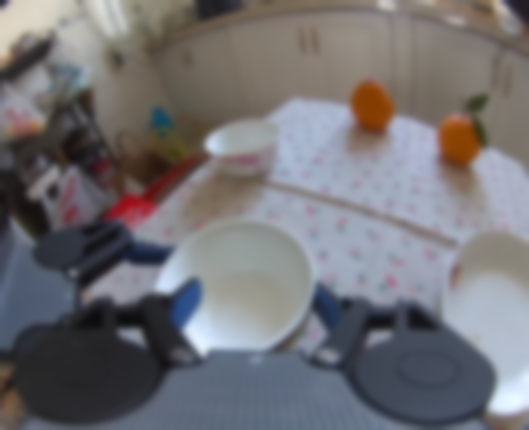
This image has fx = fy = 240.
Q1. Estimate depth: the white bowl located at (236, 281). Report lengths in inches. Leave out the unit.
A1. 6.7

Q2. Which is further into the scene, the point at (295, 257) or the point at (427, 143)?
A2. point at (427, 143)

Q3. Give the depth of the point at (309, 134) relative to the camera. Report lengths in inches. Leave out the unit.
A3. 15.9

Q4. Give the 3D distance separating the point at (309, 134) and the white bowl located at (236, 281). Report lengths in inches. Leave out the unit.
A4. 12.8

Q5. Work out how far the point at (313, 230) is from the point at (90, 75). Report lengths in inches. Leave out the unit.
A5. 49.4

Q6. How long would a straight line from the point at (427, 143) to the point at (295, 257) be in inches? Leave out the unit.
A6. 14.6

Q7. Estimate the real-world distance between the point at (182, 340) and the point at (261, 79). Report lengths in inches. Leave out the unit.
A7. 53.6

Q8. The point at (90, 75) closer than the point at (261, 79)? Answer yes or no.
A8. Yes

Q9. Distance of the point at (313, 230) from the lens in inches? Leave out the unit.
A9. 10.7

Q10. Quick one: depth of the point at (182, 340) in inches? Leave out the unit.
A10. 2.4

